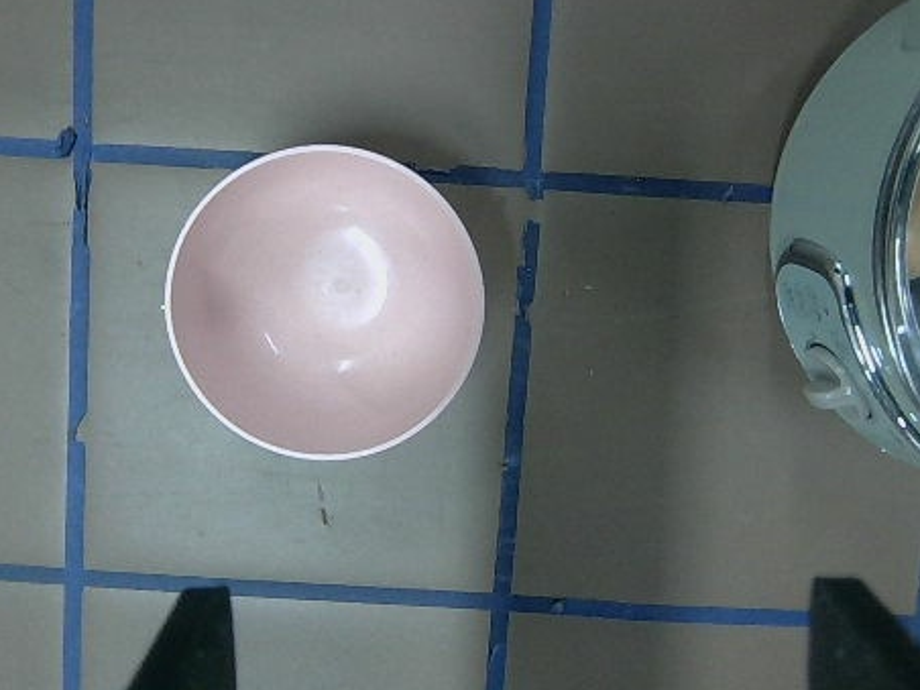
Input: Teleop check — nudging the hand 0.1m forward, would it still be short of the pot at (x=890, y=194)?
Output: Yes.
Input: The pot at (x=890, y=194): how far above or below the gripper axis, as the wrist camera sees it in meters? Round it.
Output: up: 0.06
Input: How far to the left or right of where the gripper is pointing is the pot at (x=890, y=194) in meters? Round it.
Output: right: 0.17
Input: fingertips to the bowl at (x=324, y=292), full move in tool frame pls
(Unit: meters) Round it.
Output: left: 0.07 / up: 0.01 / forward: 0.34
